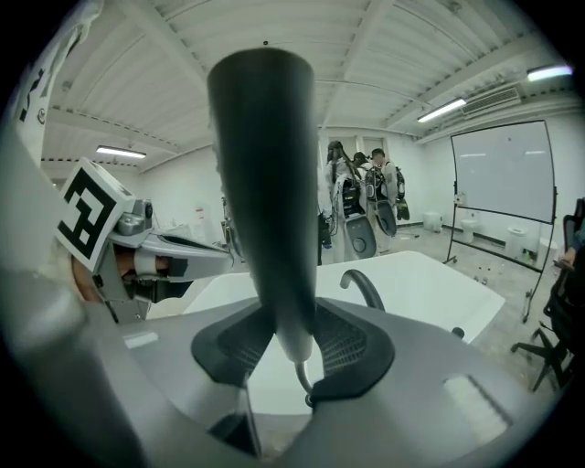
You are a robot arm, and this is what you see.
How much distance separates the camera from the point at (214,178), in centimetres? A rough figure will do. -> Roughly 293 centimetres.
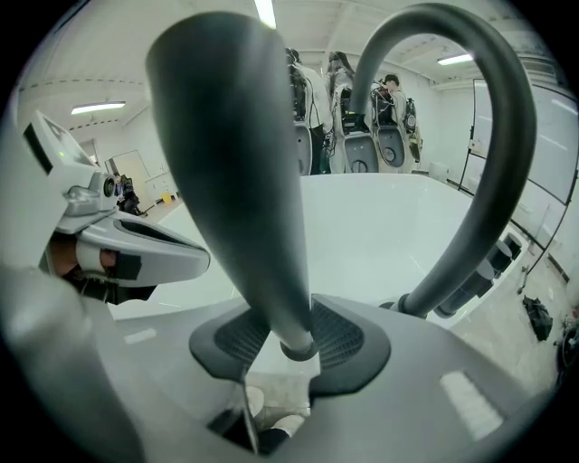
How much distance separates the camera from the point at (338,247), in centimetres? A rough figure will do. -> Roughly 79 centimetres.
